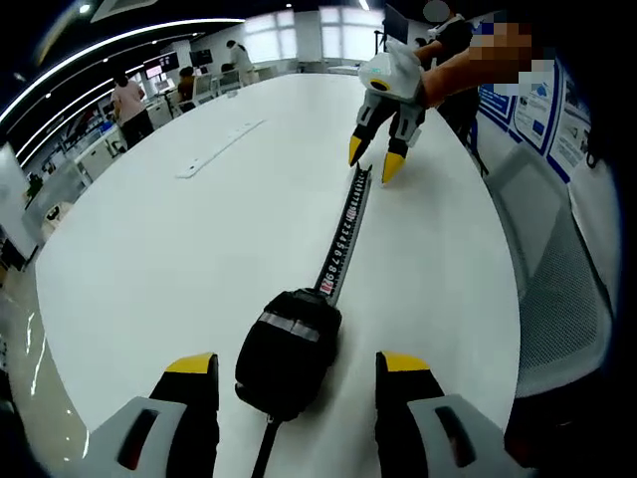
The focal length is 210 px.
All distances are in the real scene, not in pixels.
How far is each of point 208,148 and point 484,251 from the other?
55.9 centimetres

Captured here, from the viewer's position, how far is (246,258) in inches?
8.94

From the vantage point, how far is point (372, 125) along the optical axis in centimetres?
26.5

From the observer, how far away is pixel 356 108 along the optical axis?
51.7 centimetres

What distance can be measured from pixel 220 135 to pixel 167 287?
41.6cm

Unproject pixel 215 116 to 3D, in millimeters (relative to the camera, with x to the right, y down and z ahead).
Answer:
(-320, -479, 584)

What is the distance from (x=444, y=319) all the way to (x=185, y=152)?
0.593 m

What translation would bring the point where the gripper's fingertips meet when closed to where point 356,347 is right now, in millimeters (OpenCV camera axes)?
(40, 24, 52)

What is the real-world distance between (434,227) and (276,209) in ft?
0.684

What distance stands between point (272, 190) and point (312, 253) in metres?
0.123

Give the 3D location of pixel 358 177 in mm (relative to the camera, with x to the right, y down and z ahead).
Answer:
(75, -106, 283)

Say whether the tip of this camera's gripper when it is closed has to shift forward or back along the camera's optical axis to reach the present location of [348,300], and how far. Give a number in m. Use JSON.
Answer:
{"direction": "forward", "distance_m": 0.077}

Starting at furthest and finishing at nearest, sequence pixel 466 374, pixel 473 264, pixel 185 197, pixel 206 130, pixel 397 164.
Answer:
pixel 206 130, pixel 185 197, pixel 397 164, pixel 473 264, pixel 466 374

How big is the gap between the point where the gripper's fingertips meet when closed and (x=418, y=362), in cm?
6.1

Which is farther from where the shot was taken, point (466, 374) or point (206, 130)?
point (206, 130)

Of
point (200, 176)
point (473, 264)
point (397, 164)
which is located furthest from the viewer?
point (200, 176)

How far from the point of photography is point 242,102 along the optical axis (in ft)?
2.172

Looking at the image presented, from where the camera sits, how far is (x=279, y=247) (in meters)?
0.233

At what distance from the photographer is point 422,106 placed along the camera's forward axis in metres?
0.211

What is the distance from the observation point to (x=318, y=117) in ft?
1.535

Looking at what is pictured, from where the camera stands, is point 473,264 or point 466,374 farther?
point 473,264

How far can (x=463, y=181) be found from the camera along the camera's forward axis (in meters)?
0.296

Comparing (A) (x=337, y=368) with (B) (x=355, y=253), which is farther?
(B) (x=355, y=253)

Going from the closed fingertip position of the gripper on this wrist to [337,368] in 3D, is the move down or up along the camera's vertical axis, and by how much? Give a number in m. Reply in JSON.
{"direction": "down", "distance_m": 0.040}

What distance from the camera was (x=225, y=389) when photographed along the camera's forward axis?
148 millimetres

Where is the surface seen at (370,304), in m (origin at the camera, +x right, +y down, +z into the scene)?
(0.061, 0.049, 0.189)

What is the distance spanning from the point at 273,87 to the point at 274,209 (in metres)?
0.943
